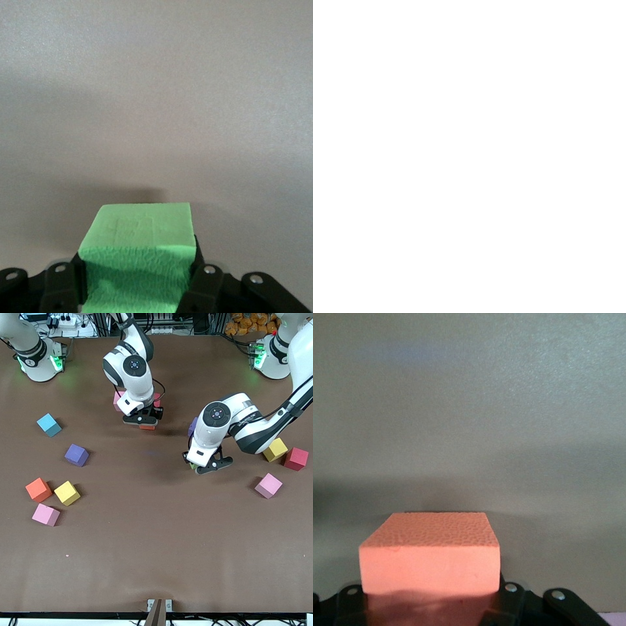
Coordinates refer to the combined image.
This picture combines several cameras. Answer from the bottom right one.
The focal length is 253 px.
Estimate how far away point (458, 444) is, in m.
0.165
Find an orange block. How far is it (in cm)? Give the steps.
Position in the image: (431, 559)
Edge pixels: (360, 569), (499, 569)
Apparent span = 499 − 360 = 139 px
Actual span ≈ 6.0 cm
Distance = focal length × actual span ÷ apparent span = 253 × 6.0 ÷ 139 = 10.9 cm
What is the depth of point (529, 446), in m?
0.163
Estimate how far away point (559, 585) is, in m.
0.178
